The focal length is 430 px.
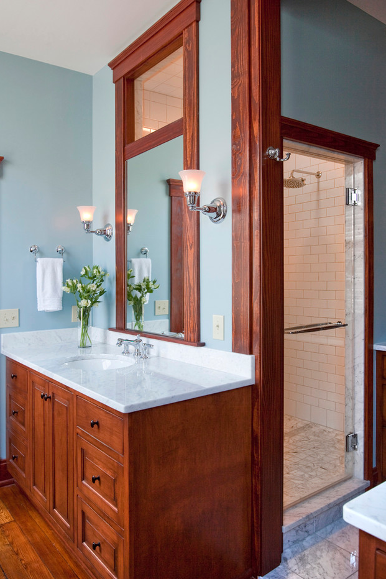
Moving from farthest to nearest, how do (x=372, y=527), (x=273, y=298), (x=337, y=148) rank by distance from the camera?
1. (x=337, y=148)
2. (x=273, y=298)
3. (x=372, y=527)

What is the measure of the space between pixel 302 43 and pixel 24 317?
2.40m

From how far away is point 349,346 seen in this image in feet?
8.74

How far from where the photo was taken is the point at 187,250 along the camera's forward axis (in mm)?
2325

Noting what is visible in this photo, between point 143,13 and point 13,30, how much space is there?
84 cm

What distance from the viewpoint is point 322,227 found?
3601 mm

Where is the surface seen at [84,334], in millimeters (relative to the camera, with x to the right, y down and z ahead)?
(-739, 306, 2951)

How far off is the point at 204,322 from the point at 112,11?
73.2 inches

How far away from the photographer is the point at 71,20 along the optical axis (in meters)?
2.56

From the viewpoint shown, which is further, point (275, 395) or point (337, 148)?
point (337, 148)

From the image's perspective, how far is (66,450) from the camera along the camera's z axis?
2112 millimetres

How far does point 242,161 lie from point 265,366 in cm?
95

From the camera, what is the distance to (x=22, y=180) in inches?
119

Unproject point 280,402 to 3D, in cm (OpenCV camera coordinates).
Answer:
(41, 53, 206)

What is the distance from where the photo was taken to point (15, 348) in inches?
117

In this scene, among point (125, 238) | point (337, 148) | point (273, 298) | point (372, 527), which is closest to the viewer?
point (372, 527)

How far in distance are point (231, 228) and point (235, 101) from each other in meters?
0.59

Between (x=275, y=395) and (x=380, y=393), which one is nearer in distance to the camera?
(x=275, y=395)

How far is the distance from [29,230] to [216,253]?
1561mm

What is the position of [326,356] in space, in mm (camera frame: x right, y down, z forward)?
(1081, 541, 3527)

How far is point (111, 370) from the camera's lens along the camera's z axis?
2226 mm

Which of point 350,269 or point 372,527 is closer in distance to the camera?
point 372,527

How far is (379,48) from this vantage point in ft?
8.92
